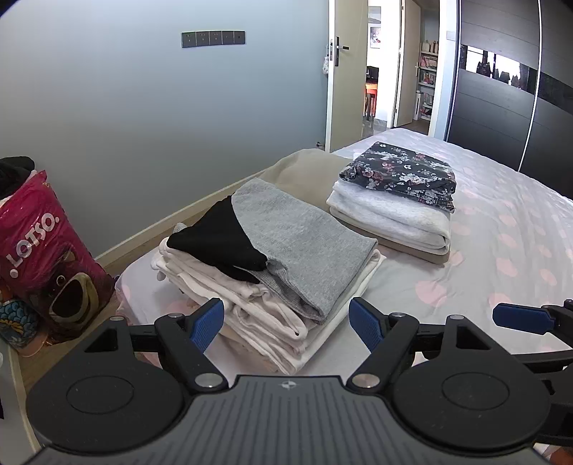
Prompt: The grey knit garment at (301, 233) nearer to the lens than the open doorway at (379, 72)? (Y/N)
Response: Y

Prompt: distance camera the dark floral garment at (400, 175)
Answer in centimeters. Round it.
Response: About 49cm.

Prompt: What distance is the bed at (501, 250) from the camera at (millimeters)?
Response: Maybe 583mm.

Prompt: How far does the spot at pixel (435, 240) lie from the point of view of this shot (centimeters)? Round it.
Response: 47cm, roughly.

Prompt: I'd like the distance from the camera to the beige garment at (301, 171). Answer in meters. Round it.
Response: Roughly 0.73m from the viewpoint.

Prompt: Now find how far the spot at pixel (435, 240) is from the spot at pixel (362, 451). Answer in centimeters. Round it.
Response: Estimated: 51cm.

